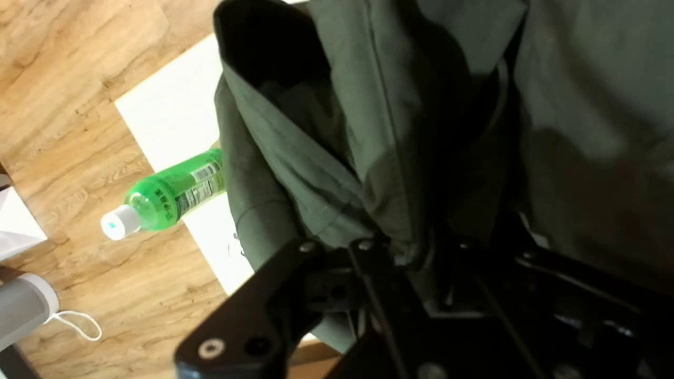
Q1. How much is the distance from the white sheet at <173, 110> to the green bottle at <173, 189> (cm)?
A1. Roughly 17.0 cm.

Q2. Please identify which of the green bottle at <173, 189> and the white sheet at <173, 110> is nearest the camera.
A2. The green bottle.

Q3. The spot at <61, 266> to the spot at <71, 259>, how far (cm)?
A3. Roughly 8.1 cm.

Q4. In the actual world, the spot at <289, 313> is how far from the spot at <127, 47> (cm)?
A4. Roughly 124.5 cm.

